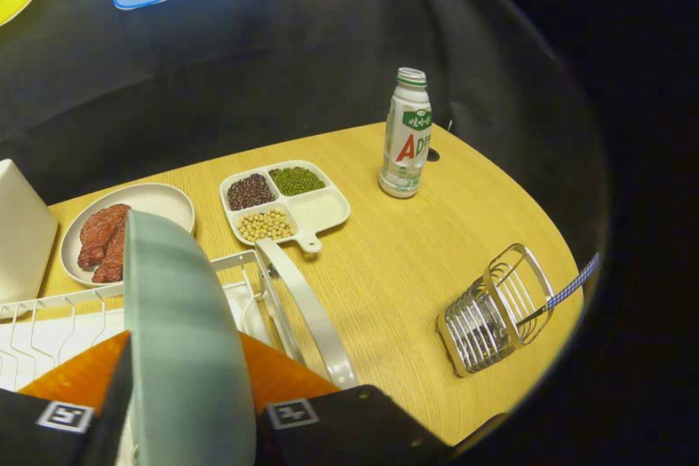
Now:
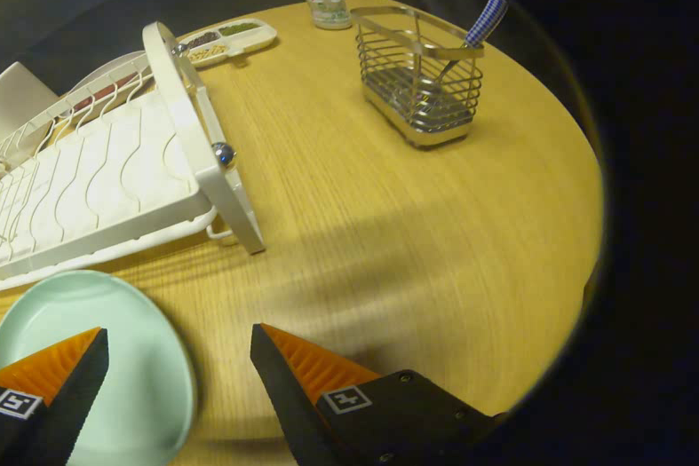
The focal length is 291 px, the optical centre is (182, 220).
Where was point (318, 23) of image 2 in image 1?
[387, 188]
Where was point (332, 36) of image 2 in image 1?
[400, 211]
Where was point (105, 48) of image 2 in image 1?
[118, 158]
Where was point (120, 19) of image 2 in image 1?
[142, 118]
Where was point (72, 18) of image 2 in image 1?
[85, 102]
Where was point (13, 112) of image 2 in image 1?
[4, 253]
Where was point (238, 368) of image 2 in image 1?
out of view
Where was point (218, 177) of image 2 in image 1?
moved
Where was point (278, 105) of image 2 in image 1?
[359, 336]
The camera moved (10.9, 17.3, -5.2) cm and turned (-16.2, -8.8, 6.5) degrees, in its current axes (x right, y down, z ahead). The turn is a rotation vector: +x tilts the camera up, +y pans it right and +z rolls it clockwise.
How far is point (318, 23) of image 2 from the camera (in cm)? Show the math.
Same point in image 1: (387, 188)
Lens distortion: too large to triangulate
Estimated depth ≈ 30.0 cm
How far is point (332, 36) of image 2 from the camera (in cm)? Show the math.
Same point in image 1: (400, 211)
Lens distortion: too large to triangulate
Estimated depth ≈ 29.1 cm
